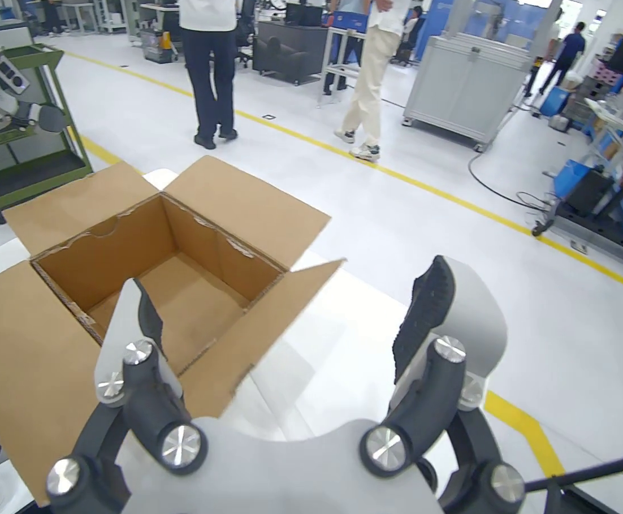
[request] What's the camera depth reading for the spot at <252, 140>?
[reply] ~2.35 m
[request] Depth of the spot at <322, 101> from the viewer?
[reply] ~3.34 m
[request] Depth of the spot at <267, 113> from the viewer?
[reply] ~2.84 m
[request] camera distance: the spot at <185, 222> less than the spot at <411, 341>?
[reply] Nope
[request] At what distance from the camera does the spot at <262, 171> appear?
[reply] ~2.03 m
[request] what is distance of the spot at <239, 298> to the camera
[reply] ~0.54 m
